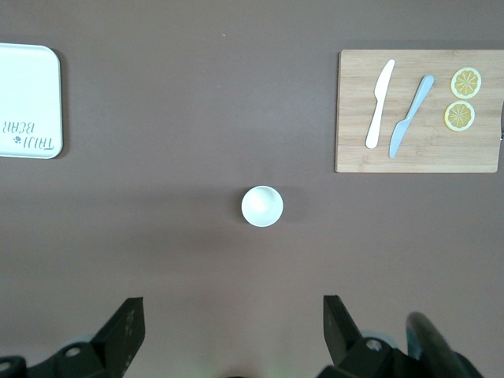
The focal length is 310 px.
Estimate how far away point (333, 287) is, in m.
0.67
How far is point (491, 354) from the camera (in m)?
0.69
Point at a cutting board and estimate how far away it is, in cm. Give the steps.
Pixel: (433, 149)
Opposite edges: (419, 50), (419, 172)
Apparent span = 172 - 50 = 122 px
True span ≈ 24.1 cm
Distance from the camera = focal length × true span / apparent span = 310 × 24.1 / 122 = 61.2 cm
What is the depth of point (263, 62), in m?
0.60
